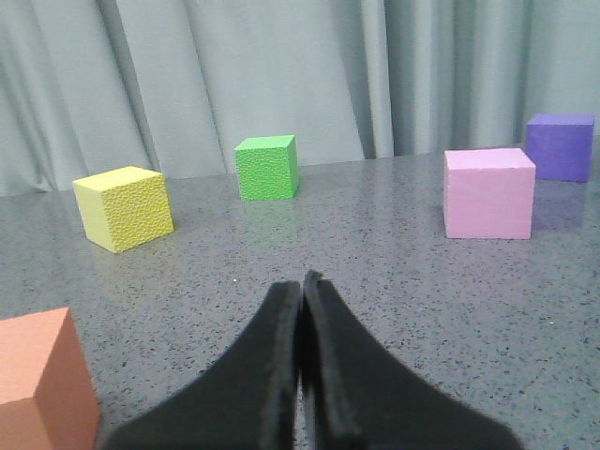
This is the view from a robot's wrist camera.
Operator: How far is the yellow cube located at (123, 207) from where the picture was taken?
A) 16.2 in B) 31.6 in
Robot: A)
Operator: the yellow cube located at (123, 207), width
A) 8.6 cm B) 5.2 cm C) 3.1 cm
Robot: A)
